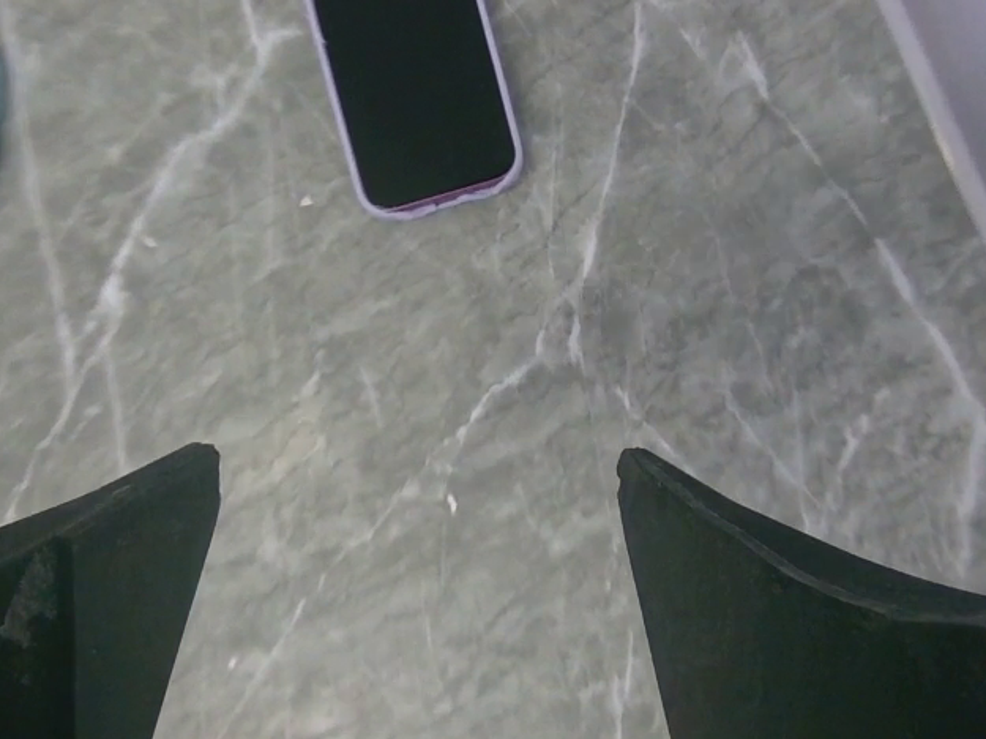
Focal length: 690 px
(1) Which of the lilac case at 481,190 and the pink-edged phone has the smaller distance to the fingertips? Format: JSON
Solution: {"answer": "lilac case"}
